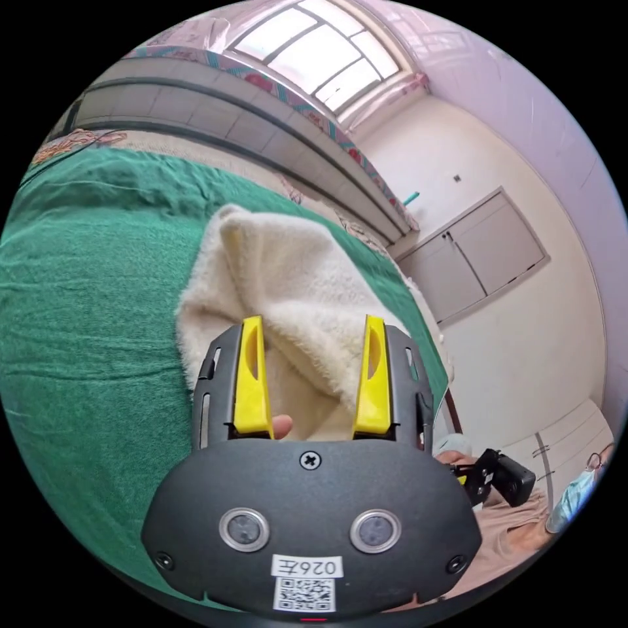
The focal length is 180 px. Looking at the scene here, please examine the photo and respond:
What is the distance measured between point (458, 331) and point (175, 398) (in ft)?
9.20

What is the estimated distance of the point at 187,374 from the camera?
0.15m

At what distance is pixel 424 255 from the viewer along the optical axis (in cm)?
223.4

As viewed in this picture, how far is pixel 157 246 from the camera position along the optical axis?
18.7 cm

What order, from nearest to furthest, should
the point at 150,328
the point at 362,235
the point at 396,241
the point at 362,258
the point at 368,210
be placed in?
the point at 150,328 < the point at 362,258 < the point at 362,235 < the point at 368,210 < the point at 396,241

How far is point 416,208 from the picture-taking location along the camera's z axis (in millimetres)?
2166

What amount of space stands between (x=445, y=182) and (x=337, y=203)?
1921 mm

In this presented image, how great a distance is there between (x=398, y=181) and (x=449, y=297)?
192.7cm

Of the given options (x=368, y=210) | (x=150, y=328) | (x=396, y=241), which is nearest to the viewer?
(x=150, y=328)

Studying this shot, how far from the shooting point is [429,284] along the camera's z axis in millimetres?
2254

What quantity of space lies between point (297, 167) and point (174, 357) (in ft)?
4.50

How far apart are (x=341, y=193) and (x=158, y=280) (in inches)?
63.93

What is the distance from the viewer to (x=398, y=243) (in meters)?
2.45

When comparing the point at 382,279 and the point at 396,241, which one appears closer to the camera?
the point at 382,279

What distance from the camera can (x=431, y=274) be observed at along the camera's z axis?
87.21 inches

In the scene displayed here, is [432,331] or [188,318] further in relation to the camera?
[432,331]

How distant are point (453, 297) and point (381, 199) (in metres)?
1.58

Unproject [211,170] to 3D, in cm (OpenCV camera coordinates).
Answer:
(-25.2, -35.9, 31.2)

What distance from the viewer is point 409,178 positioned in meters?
2.10

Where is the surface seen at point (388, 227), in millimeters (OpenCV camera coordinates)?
(909, -1162, 2052)

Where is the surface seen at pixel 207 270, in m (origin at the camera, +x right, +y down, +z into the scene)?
(-0.137, -0.062, 0.203)

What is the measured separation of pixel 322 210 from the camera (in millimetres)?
722

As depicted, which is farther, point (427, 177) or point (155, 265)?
point (427, 177)
